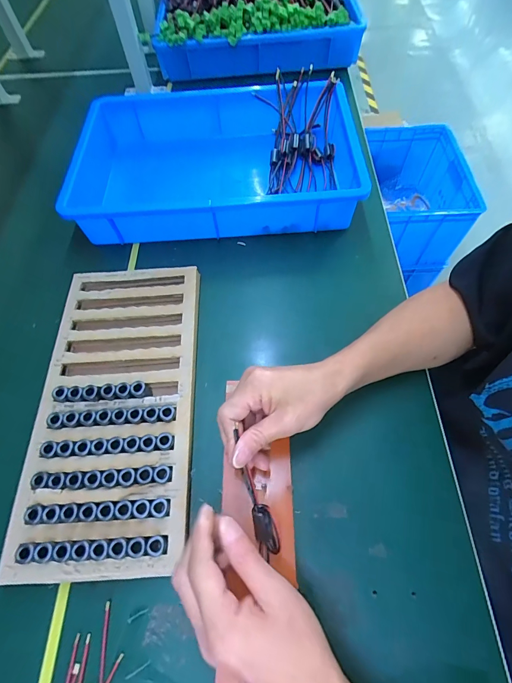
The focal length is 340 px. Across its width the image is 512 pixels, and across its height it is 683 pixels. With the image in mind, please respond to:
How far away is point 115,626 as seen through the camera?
0.32 meters

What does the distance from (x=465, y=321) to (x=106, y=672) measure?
0.48m

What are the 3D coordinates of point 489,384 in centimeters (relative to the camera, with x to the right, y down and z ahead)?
(22.0, 4.0, 32.1)

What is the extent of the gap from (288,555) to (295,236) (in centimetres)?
41.9

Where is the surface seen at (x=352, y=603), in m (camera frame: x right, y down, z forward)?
(0.090, 0.243, 0.317)

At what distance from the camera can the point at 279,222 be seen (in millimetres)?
497

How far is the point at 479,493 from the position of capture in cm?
34.4

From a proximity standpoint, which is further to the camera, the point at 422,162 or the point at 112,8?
the point at 422,162

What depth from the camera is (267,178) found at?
0.58m

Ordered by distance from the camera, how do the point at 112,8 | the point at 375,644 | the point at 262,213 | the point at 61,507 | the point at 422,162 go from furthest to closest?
the point at 422,162
the point at 112,8
the point at 262,213
the point at 61,507
the point at 375,644

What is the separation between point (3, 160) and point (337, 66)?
2.318 ft

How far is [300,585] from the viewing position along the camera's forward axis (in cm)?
32.2

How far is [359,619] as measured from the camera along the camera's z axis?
1.018ft

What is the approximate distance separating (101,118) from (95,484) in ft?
1.88

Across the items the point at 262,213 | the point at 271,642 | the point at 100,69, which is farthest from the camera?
the point at 100,69

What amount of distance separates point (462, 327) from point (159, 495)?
0.36 metres

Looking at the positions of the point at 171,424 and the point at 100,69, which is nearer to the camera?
the point at 171,424

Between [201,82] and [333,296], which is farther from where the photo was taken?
[201,82]

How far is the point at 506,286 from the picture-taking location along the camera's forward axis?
322mm

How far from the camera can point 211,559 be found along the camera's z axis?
261mm

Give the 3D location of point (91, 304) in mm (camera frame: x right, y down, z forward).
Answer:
(-223, -50, 463)

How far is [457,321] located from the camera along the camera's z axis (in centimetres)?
36.4

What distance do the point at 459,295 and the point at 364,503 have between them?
246 mm
